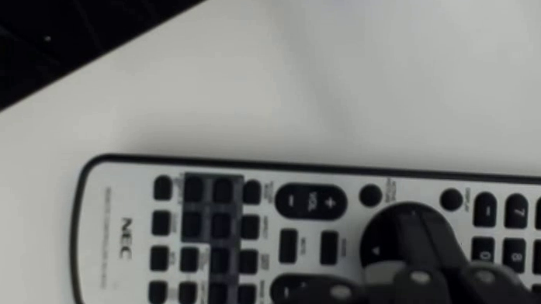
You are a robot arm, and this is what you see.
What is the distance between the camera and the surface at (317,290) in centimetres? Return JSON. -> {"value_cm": 11.8}
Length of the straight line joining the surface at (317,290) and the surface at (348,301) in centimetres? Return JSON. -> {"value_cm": 0.7}
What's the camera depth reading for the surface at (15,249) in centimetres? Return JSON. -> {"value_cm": 19.6}
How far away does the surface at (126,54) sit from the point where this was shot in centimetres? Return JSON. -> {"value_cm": 20.1}
